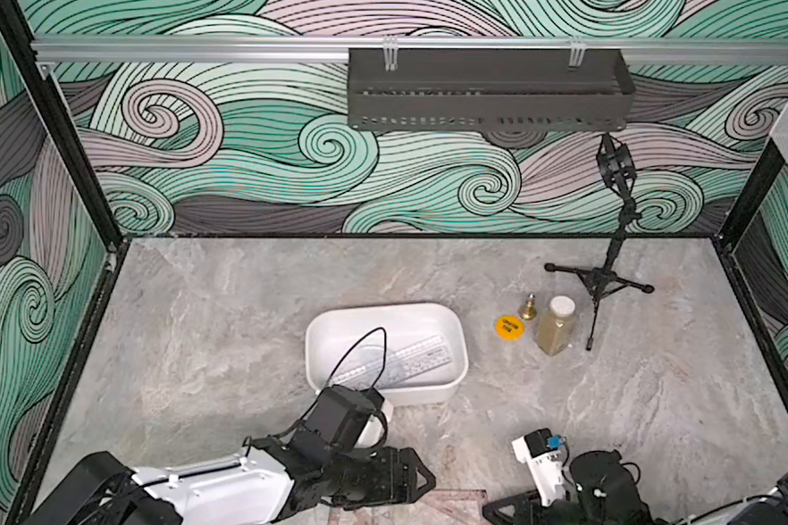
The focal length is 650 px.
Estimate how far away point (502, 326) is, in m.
1.100
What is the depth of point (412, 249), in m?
1.226
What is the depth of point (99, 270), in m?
1.242
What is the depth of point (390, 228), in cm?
125.7
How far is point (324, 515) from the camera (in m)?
0.892
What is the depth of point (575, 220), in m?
1.248
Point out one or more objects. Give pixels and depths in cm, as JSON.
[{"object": "yellow round lid", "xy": [507, 327], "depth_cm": 109.9}, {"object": "clear jar with liquid", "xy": [556, 329], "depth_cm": 100.5}]
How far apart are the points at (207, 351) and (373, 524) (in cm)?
40.0
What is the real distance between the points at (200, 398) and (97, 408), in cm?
15.4
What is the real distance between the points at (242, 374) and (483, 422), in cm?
39.1
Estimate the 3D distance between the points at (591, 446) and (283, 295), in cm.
56.8
